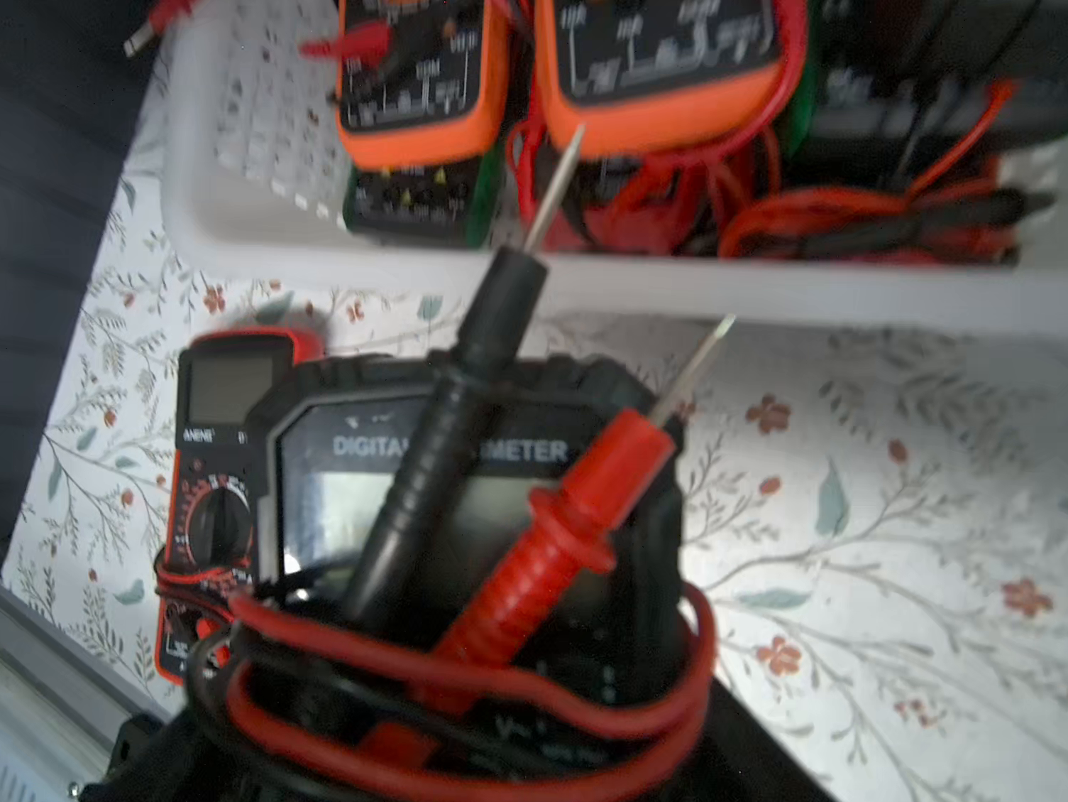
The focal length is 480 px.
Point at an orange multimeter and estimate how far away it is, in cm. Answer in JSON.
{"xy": [421, 106], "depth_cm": 20.4}
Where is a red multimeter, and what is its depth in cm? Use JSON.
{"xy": [231, 364], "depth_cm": 27.0}
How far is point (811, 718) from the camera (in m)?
0.20
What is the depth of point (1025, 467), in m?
0.19
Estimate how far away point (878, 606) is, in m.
0.20
